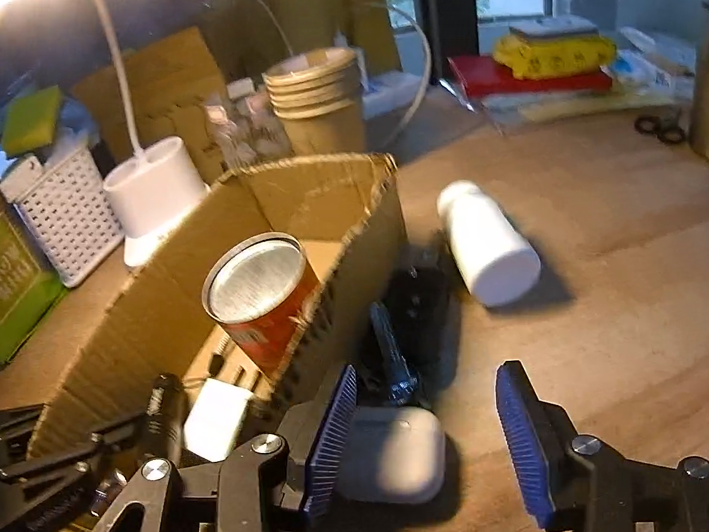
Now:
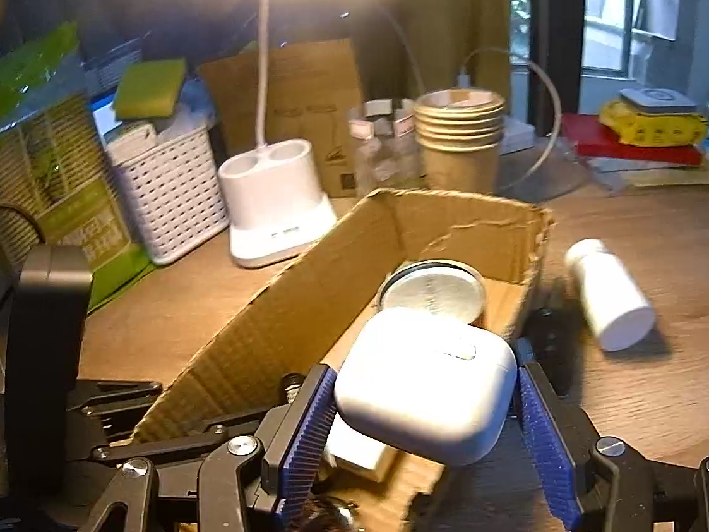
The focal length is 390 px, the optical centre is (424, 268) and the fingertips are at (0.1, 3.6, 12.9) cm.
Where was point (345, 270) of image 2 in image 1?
[202, 260]
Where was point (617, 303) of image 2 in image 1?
[488, 250]
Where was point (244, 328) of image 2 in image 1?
[106, 337]
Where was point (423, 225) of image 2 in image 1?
[281, 198]
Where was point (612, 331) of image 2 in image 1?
[486, 282]
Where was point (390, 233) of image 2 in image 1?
[252, 214]
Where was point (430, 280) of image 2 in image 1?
[257, 257]
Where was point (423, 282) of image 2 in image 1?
[251, 261]
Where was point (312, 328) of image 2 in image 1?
[177, 324]
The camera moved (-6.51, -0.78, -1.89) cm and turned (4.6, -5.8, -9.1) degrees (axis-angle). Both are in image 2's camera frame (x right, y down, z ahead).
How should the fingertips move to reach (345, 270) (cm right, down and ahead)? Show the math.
In image 1: (202, 260)
Lens distortion: too large to triangulate
Estimated depth ≈ 25.5 cm
Right of the camera = (x - centre x) * depth / focal length = (345 - 424) * 25.5 / 390 = -5.2 cm
Down from the camera = (y - centre y) * depth / focal length = (270 - 268) * 25.5 / 390 = 0.1 cm
From the fingertips = (right, down, depth) - fingertips = (-5.2, 0.1, 25.5) - (0.1, 3.6, 12.9) = (-5.3, -3.5, 12.6) cm
Between the fingers? no
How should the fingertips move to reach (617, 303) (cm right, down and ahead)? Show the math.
In image 1: (488, 250)
Lens distortion: too large to triangulate
Estimated depth ≈ 21.4 cm
Right of the camera ≈ 11.6 cm
Down from the camera ≈ 2.2 cm
From the fingertips = (right, down, depth) - fingertips = (11.6, 2.2, 21.4) - (0.1, 3.6, 12.9) = (11.5, -1.4, 8.5) cm
Between the fingers? no
